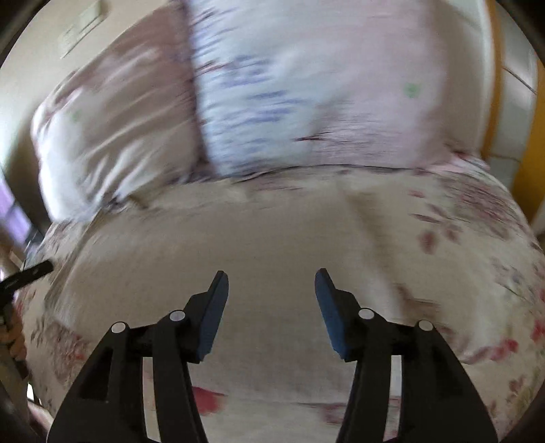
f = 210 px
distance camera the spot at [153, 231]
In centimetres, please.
25.0 cm
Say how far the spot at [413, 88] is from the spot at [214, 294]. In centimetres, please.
31.3 cm
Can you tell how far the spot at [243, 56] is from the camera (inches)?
8.0 in
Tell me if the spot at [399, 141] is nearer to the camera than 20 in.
Yes
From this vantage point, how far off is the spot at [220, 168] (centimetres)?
29.9 cm
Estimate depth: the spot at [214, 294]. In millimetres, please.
93 mm
